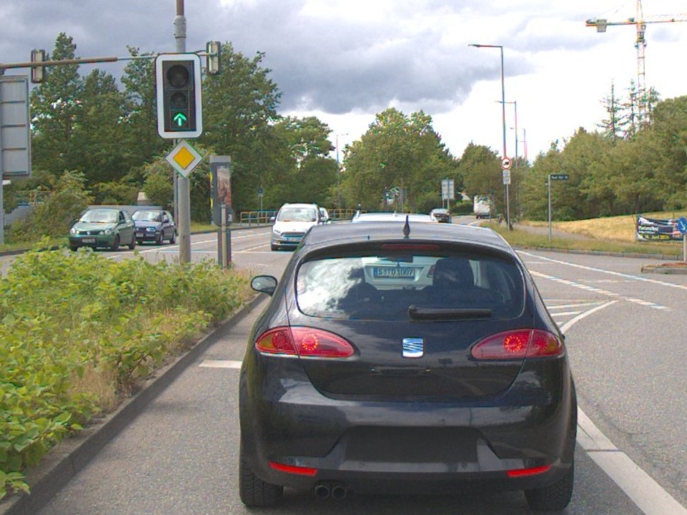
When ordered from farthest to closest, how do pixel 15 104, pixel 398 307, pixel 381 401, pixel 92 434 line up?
pixel 15 104 → pixel 92 434 → pixel 398 307 → pixel 381 401

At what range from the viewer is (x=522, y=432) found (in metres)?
5.22

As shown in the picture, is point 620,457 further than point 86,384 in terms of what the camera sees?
No

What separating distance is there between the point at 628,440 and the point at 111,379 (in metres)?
3.76

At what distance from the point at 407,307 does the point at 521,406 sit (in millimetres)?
890

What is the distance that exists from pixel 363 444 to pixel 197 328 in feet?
22.5

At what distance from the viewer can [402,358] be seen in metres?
5.26

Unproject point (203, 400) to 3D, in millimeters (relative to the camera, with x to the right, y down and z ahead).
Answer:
(-1137, 1107, 9395)

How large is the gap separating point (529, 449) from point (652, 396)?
471 cm

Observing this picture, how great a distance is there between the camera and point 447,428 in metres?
5.14

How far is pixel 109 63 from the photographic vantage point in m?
34.1

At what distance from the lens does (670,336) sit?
14432 mm

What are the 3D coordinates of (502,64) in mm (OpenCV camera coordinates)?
(9010, -10421, 64000)

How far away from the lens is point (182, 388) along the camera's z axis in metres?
9.93

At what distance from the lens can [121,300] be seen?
12442 mm

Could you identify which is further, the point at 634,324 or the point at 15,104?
the point at 15,104

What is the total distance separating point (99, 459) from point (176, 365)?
3.45 m

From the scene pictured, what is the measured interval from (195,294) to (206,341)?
1.97m

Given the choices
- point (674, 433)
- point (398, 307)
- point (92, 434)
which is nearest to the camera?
point (398, 307)

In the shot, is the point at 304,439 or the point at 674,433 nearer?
the point at 304,439

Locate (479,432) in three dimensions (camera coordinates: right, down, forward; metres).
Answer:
(0.63, 0.77, 5.25)

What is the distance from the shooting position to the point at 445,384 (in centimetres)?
527

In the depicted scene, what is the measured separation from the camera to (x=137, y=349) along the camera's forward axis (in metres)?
8.82
